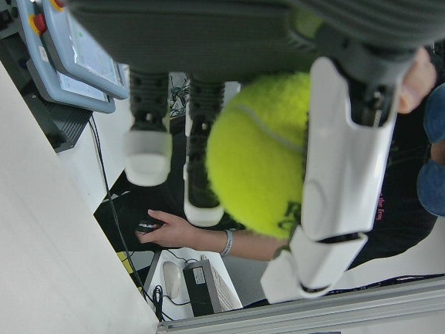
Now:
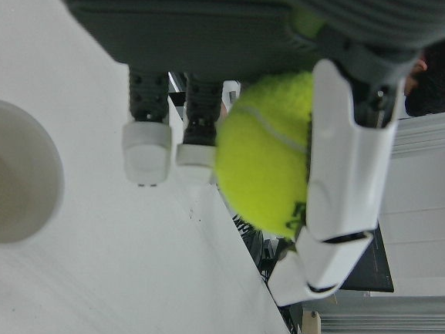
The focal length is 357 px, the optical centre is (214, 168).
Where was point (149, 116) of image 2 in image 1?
moved
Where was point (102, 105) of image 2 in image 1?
[56, 317]
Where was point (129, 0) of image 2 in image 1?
on the gripper
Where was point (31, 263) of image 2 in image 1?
out of view
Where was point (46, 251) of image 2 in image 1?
out of view
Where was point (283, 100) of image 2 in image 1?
moved
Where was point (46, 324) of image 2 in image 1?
out of view
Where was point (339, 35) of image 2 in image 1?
on the gripper
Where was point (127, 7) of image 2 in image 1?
on the gripper
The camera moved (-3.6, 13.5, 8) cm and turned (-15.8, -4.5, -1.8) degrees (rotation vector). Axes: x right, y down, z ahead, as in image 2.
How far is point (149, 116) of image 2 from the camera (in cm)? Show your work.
Match in image 1: it moved, so can't triangulate
Estimated depth: about 13.5 cm
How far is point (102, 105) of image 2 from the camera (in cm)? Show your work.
Match in image 1: (56, 317)
Lens distortion: small
Without the rotation = (56, 317) rotated by (15.8, 4.5, 1.8) degrees = (95, 204)
Disparity in y = 204 - 105 = 99 px
Pixels from centre = 204 - 168 = 36 px
Depth = (focal length * move down - pixels from centre * move ahead) / disparity = (357 * 13.5 - 36 * 8) / 99 = (4819.5 - 288) / 99 = 4531.5 / 99 = 45.8 cm
